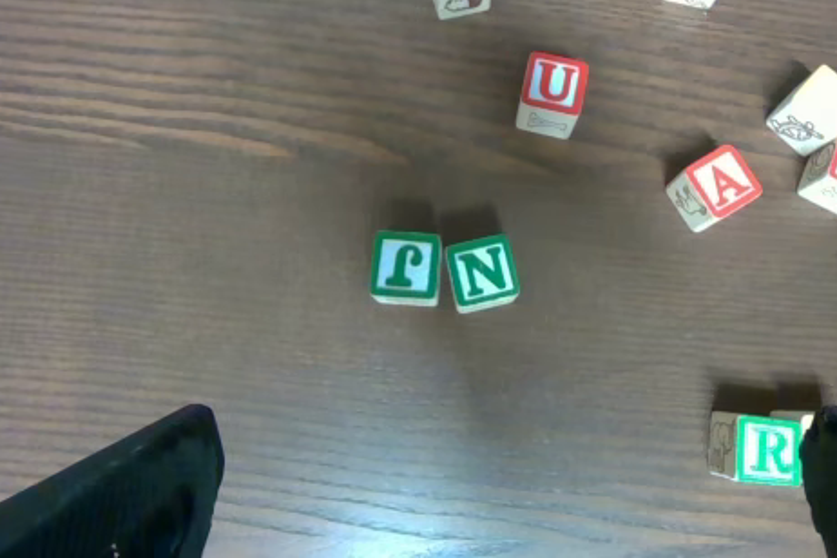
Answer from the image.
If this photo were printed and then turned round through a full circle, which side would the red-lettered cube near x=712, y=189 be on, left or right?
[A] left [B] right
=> [B] right
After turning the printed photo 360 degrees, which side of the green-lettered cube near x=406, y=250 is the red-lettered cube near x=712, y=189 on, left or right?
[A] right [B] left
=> [A] right
